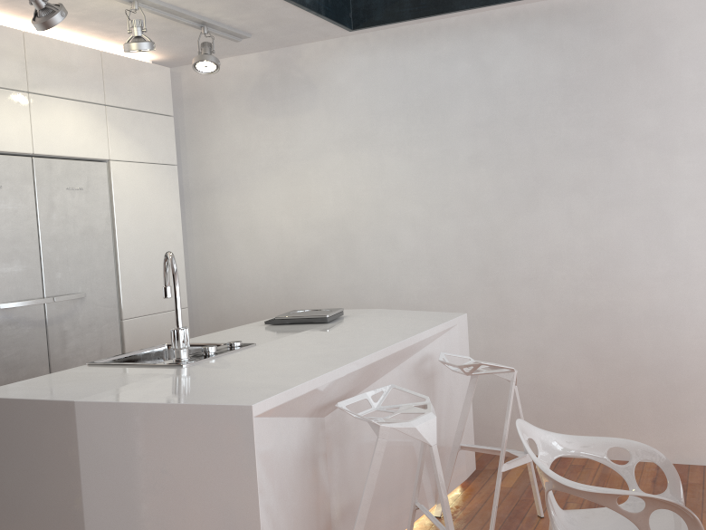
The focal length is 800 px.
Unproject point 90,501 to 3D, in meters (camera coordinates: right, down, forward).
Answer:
(-0.75, 0.68, 2.28)

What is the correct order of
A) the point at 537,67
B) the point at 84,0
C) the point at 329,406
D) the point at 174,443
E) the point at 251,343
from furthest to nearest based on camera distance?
the point at 537,67, the point at 84,0, the point at 251,343, the point at 329,406, the point at 174,443

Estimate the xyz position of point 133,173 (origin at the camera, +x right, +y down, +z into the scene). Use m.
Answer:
(-1.30, -0.54, 4.73)

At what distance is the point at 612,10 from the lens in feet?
13.9

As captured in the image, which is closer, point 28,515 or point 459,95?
point 28,515

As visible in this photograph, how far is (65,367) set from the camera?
4.18 m

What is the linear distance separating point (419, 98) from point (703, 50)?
151 cm

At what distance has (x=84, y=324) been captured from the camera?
170 inches

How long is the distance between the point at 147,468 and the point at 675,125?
3197 mm

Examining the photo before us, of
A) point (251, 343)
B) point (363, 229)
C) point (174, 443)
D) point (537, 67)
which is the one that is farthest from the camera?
point (363, 229)

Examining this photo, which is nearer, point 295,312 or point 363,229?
point 295,312

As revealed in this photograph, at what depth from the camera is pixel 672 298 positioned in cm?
421

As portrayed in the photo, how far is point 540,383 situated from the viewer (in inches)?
178

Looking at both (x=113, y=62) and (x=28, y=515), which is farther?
(x=113, y=62)

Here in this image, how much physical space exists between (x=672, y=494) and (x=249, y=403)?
140cm

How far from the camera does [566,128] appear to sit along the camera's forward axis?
437cm

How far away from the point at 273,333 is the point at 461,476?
123 centimetres

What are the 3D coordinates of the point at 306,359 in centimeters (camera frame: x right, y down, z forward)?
(-17, 34, 290)

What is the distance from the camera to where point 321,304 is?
505 centimetres

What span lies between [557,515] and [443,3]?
297 centimetres

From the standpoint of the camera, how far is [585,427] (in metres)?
4.43

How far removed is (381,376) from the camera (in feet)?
10.7

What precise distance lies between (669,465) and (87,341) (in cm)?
301
